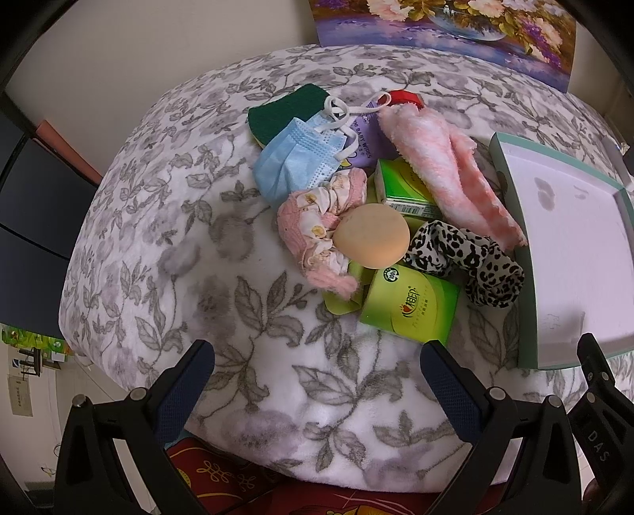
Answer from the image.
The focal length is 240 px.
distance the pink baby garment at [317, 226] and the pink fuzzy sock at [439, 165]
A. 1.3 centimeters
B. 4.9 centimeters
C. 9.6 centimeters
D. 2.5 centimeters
C
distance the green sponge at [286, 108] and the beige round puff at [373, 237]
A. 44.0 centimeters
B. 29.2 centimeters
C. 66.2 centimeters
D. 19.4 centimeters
D
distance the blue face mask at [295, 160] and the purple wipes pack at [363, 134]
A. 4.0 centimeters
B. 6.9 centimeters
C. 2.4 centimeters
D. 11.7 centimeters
B
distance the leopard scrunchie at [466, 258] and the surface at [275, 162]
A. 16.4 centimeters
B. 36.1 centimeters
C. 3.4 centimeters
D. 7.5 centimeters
A
